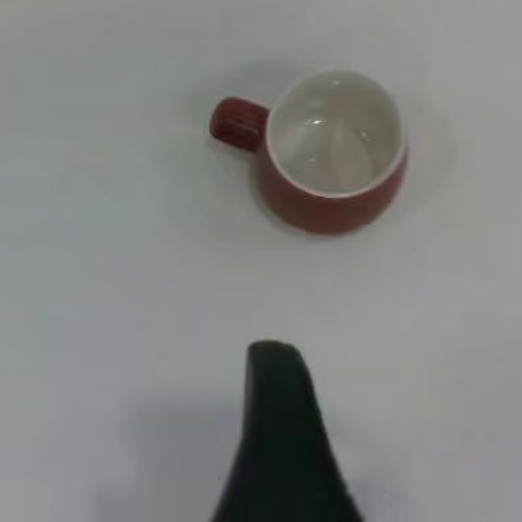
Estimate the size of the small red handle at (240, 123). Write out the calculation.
Physical span: about 3.4 cm
Edge pixels: (212, 114), (263, 131)
Span in the image = sqrt((263 - 212)^2 + (131 - 114)^2) = 54 px
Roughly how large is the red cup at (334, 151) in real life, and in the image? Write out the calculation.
Physical span: about 9.0 cm
Edge pixels: (256, 173), (406, 131)
Span in the image = sqrt((406 - 256)^2 + (173 - 131)^2) = 156 px
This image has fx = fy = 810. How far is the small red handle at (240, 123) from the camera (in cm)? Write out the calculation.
Distance from the camera = focal length * physical span / span in the image = 810 * 3.4 / 54 = 51.0 cm
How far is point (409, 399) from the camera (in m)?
0.512
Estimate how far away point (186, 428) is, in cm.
52.7
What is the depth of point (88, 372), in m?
0.547
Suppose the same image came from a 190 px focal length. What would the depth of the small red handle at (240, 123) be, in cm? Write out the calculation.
Distance from the camera = focal length * physical span / span in the image = 190 * 3.4 / 54 = 12.0 cm
